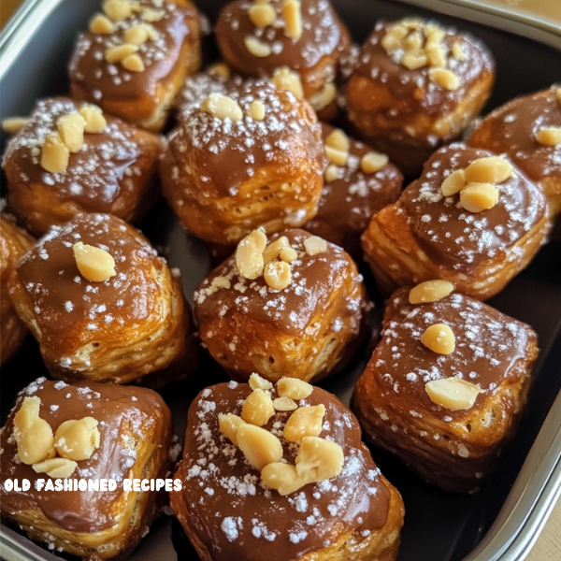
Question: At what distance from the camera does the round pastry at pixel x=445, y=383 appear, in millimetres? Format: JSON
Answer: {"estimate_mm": 232}

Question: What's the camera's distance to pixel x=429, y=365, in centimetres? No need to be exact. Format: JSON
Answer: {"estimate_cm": 24}

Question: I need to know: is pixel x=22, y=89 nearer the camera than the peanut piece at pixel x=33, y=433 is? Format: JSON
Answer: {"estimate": false}

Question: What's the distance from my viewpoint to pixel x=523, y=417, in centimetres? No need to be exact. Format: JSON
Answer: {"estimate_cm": 24}

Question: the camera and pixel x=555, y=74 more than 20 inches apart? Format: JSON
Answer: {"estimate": false}

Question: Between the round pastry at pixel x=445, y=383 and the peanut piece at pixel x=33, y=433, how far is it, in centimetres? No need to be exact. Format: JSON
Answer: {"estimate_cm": 10}

